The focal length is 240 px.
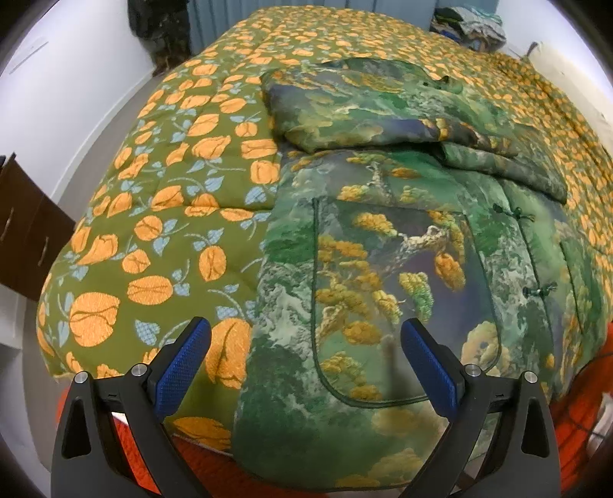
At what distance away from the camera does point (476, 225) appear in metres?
0.169

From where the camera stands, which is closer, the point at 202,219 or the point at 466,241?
the point at 466,241

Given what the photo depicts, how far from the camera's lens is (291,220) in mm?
167

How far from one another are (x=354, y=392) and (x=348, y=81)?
33.9cm

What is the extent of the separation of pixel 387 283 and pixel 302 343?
0.063m

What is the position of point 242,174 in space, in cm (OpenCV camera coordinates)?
(-6.1, -8.0, 22.2)

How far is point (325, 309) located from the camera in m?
0.130

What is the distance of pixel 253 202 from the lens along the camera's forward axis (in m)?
0.209

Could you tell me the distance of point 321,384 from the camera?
109 mm

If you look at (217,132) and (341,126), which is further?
(217,132)

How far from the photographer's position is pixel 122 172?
9.27 inches

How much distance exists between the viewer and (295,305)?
13.2 centimetres

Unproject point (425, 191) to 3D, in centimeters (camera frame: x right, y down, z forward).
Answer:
(10.6, -5.5, 18.2)

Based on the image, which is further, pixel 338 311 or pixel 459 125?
pixel 459 125

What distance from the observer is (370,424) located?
0.098 m

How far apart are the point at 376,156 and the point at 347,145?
3.1 centimetres

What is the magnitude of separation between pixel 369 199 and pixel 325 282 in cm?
7.7
